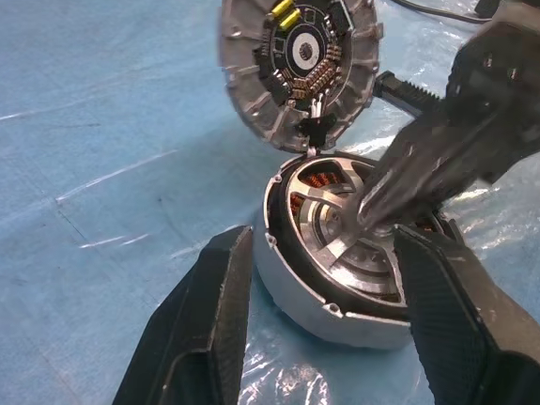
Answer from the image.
<question>Please tell me the depth of the surface at (352, 269) as seen from the camera. Tell me briefly.</question>
<answer>Around 5.4 in.</answer>
<question>Estimate depth: the lid at (300, 56). Tell me briefly.</question>
<answer>Estimated at 6.5 in.</answer>
<question>Is the surface at (63, 54) or the motor housing at (310, 301) the nearer one? Tell me briefly.</question>
<answer>The nearer one is the motor housing at (310, 301).</answer>
<question>Please give distance of the motor housing at (310, 301) from the spoked rotor at (342, 235). Tell me briefly.</question>
<answer>Roughly 1.2 in in a straight line.</answer>
<question>How far is the surface at (7, 400) from the lid at (300, 56)? Tell me briefly.</question>
<answer>About 6.5 in, straight-line.</answer>
<question>Can you tell how far the spoked rotor at (342, 235) is from the camera? Tell me briefly.</question>
<answer>Roughly 5.7 in.</answer>
